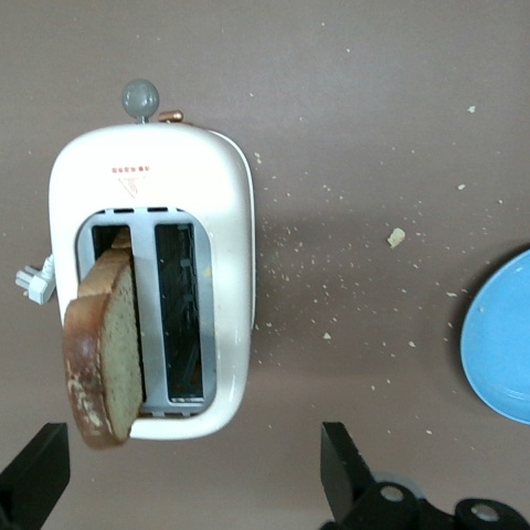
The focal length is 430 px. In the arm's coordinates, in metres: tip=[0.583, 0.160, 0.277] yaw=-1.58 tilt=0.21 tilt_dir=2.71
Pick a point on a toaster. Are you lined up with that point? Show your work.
Toaster: pixel (169, 181)
Spot straight below the gripper: (223, 313)
Offset right in the picture ≈ -0.032 m
Offset up in the picture ≈ 0.085 m
Picture right, in the arm's axes = (cos(yaw), sin(yaw)) = (cos(-1.58), sin(-1.58)) = (-0.009, -1.000)
Picture up, in the arm's axes = (-sin(yaw), cos(yaw)) = (1.000, -0.009)
Move = offset right × picture right + offset up × picture up = -0.032 × (-0.009, -1.000) + 0.085 × (1.000, -0.009) = (0.085, 0.031) m
Target = tip + move = (0.583, 0.160) + (0.085, 0.031) = (0.668, 0.191) m
Length of the move = √(0.085² + 0.031²) = 0.090 m
Lined up (within 0.02 m)? 0.090 ≥ 0.02, so no
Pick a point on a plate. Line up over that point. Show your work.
Plate: pixel (518, 328)
Spot straight below the gripper: (223, 313)
Offset right in the picture ≈ 0.284 m
Offset up in the picture ≈ -0.075 m
Picture right, in the arm's axes = (cos(yaw), sin(yaw)) = (cos(-1.58), sin(-1.58)) = (-0.009, -1.000)
Picture up, in the arm's axes = (-sin(yaw), cos(yaw)) = (1.000, -0.009)
Move = offset right × picture right + offset up × picture up = 0.284 × (-0.009, -1.000) + (-0.075) × (1.000, -0.009) = (-0.078, -0.283) m
Target = tip + move = (0.583, 0.160) + (-0.078, -0.283) = (0.505, -0.123) m
Length of the move = √((-0.078)² + (-0.283)²) = 0.294 m
Lined up before the move (within 0.02 m)? 0.294 ≥ 0.02, so no
